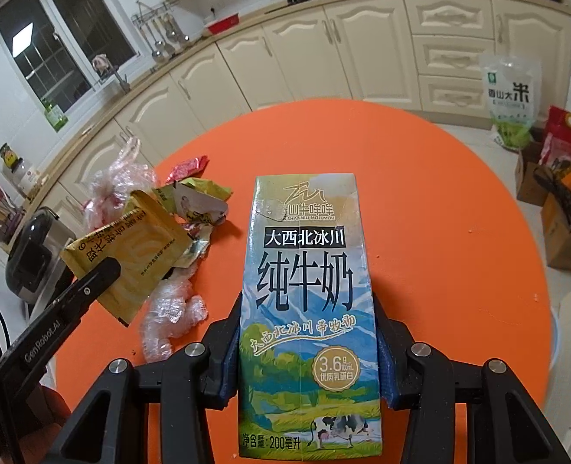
Does the rice bag near (x=510, y=96) sit beyond the 0.3 m mark from the camera? (yes/no) -> yes
Does the upright milk carton near (x=304, y=234) sit beyond the 0.19 m mark from the camera? (yes/no) -> no
Does the spot at (x=100, y=326) sit beyond the 0.4 m mark from the camera? (yes/no) -> no
Does the yellow wrapper near (x=135, y=256) sit beyond the 0.36 m mark from the camera? (yes/no) -> no
Does the spot at (x=517, y=208) sit beyond the 0.06 m mark from the camera? (yes/no) -> yes
Does the spot at (x=96, y=332) sit beyond the 0.13 m mark from the camera? (yes/no) -> yes
Can you tell how far the spot at (x=178, y=386) is from the camera? Measure in m. -> 0.063 m
What's the depth to the spot at (x=296, y=151)? Measure in m. -> 0.282 m
